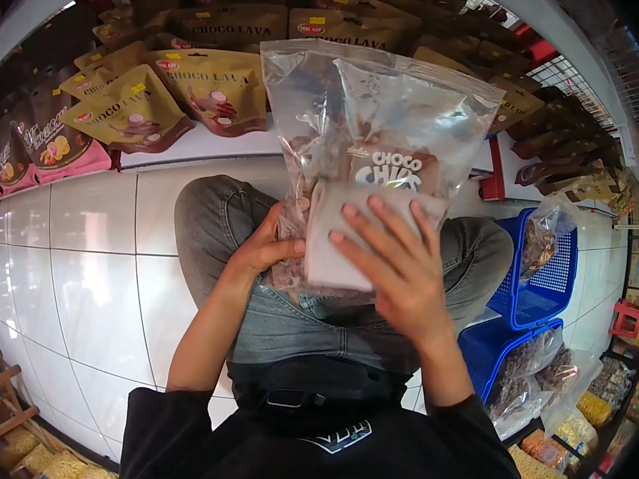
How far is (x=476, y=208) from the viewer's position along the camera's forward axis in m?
0.634

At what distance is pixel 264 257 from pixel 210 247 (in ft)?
0.392

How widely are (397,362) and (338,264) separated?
1.060ft

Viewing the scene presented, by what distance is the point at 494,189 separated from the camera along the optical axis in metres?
0.579

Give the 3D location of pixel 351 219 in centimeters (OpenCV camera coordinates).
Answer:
(3.1, -2.0, 24.4)

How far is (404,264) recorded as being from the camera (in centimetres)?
23.4

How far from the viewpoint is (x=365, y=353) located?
1.381 ft

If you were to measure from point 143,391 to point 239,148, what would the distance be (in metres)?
0.454

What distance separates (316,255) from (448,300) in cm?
30.9

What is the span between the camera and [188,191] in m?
0.379

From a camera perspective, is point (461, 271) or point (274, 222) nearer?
point (274, 222)

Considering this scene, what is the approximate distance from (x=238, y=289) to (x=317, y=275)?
172 mm

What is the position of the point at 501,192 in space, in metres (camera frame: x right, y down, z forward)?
(0.518, -0.130, 0.571)

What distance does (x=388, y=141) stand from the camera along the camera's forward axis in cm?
24.4

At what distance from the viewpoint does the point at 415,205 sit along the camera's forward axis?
0.852 feet

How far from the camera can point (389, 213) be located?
0.805ft

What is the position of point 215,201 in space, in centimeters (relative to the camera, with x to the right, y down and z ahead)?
(-16.6, -6.0, 37.9)

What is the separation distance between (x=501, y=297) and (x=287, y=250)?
557 mm

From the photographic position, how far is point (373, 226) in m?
0.242
